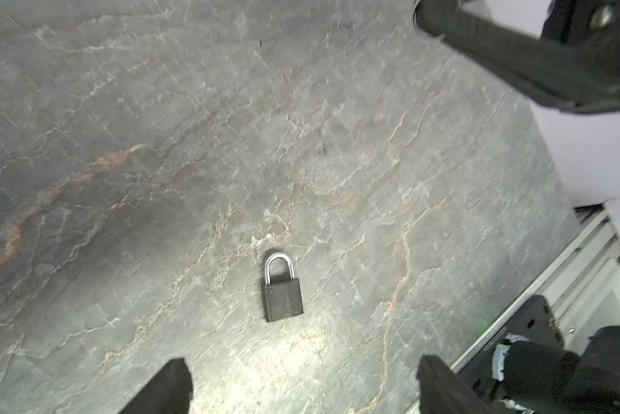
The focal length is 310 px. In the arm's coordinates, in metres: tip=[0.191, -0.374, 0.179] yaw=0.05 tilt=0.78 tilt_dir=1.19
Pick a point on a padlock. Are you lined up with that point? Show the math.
Padlock: at (282, 300)
Spot straight below the gripper: (213, 318)
Offset right in the image ≈ 0.053 m
Offset up in the image ≈ 0.012 m
Image right, in the arm's axes = (cos(yaw), sin(yaw)) = (cos(0.05), sin(0.05)) = (0.999, 0.050)
Image up, in the arm's axes = (-sin(yaw), cos(yaw)) = (-0.050, 0.999)
Move = offset right × image right + offset up × image up = 0.053 × (0.999, 0.050) + 0.012 × (-0.050, 0.999) = (0.052, 0.015) m
New position = tip + move = (0.191, -0.374) + (0.052, 0.015) = (0.243, -0.359) m
Length of the move = √(0.052² + 0.015²) = 0.054 m
Lined up (within 0.02 m)? 0.054 ≥ 0.02, so no
